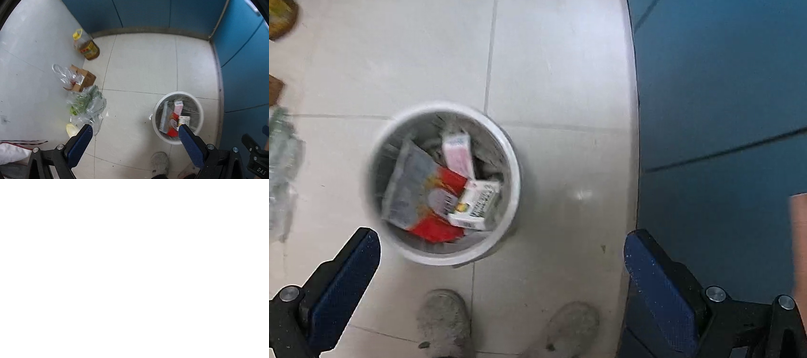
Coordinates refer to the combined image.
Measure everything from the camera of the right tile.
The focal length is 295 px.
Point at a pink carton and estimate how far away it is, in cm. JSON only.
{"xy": [457, 152], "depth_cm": 51.1}
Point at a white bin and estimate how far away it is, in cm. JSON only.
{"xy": [510, 157], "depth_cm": 41.9}
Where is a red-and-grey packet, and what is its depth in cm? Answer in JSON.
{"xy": [427, 199], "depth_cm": 48.7}
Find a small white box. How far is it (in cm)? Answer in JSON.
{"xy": [477, 201], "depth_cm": 50.5}
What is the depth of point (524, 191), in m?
0.669
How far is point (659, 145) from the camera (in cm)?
49.3
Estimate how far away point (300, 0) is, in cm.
81.6
